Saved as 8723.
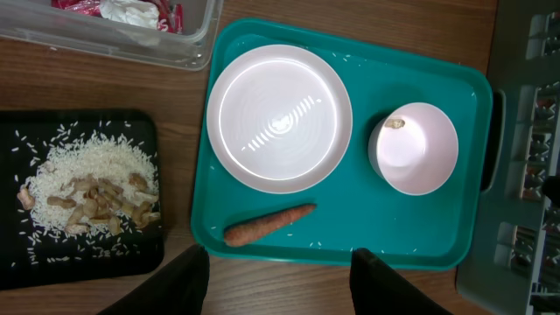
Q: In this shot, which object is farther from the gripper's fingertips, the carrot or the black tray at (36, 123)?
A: The black tray.
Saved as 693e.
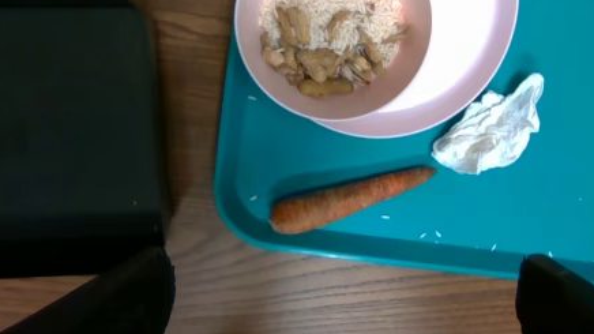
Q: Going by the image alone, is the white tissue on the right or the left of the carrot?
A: Right.
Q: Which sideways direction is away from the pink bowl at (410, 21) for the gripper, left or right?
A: Left.
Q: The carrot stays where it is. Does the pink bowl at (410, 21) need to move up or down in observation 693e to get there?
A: Down.
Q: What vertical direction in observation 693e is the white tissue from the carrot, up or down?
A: Up.
